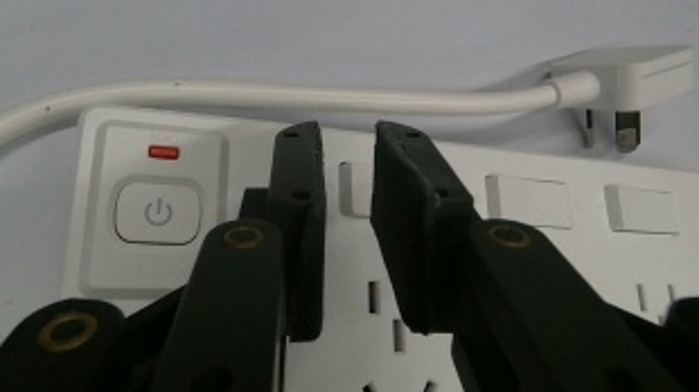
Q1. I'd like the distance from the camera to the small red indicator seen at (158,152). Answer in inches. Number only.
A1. 4.4

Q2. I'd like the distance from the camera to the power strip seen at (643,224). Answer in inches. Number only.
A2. 5.8

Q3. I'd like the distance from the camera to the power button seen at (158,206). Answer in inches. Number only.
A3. 4.2

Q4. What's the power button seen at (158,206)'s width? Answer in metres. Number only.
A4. 0.018

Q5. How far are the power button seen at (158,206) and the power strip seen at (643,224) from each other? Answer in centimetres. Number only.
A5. 14.1

